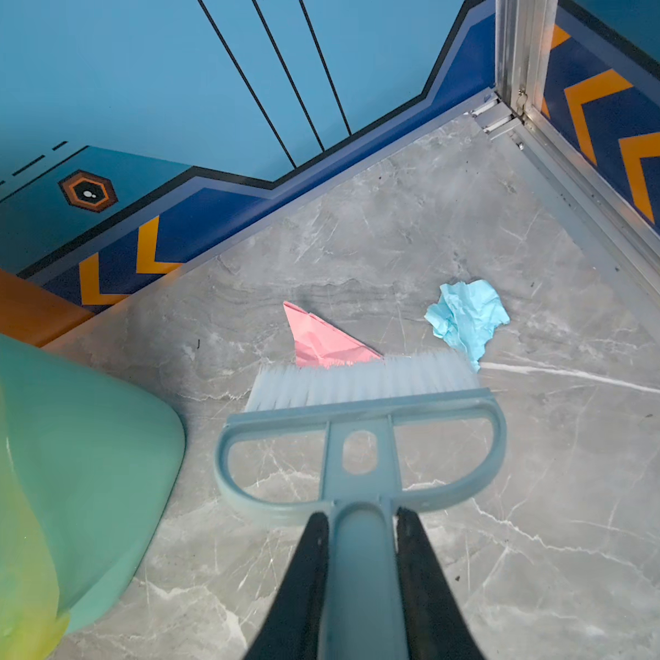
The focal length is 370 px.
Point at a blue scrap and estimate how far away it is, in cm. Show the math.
Position in the image: (468, 319)
Edge pixels: (446, 342), (494, 289)
Apparent size = √((494 - 446)² + (342 - 289)²) = 72 px
Actual size ≈ 5.9 cm
Distance = focal length · actual size / apparent size = 370 · 5.9 / 72 = 30.3 cm
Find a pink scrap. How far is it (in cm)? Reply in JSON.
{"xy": [322, 342], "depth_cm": 35.3}
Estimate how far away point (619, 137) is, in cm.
34.6
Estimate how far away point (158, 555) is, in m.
0.32
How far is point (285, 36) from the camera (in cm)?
32.8
